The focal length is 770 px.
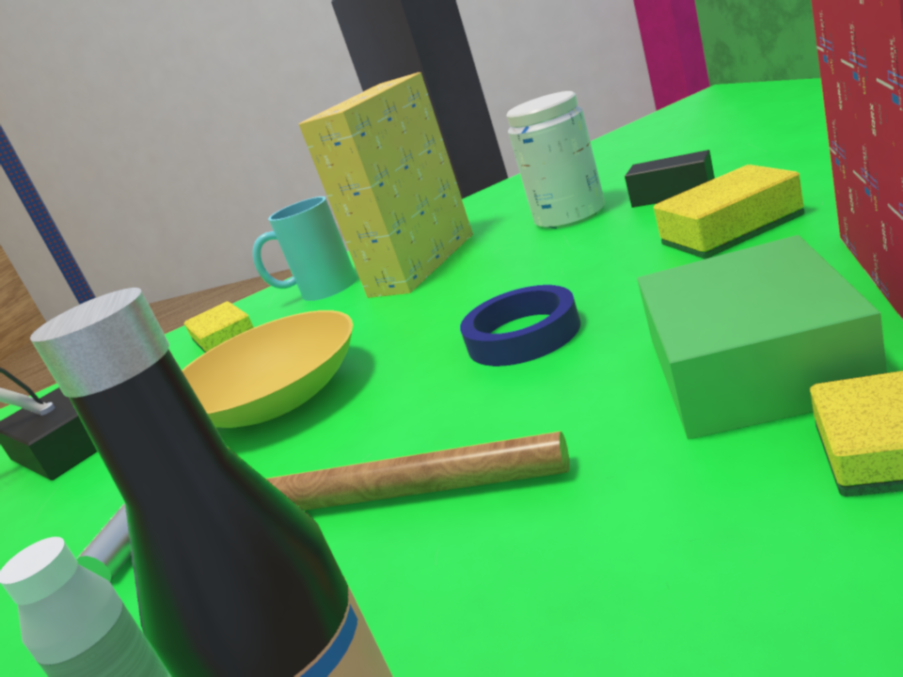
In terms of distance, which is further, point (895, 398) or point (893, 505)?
point (895, 398)

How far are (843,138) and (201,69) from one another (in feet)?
11.621

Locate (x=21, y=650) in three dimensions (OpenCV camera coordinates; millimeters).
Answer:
(-270, 196, 484)

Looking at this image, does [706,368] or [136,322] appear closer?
[136,322]

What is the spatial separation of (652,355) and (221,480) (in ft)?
1.317

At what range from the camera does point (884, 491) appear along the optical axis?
1.219 ft

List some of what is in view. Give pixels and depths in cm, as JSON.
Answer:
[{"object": "jar", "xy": [556, 160], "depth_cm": 84.1}, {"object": "box", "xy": [667, 177], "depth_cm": 83.2}]

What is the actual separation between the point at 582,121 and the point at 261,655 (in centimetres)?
73.4

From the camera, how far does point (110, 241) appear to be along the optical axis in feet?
13.624

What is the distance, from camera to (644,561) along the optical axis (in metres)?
0.383

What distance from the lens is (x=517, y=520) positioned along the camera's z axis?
17.43 inches

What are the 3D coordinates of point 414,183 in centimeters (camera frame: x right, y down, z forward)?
(-4.2, -17.4, 86.5)

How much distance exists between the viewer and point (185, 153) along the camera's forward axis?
3812 mm

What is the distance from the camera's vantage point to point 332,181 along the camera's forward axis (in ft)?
2.679

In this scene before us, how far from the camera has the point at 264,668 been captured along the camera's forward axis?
0.222m

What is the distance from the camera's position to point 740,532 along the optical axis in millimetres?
380

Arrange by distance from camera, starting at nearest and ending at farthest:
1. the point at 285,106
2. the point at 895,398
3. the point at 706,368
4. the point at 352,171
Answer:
1. the point at 895,398
2. the point at 706,368
3. the point at 352,171
4. the point at 285,106

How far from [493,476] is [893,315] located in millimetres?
286
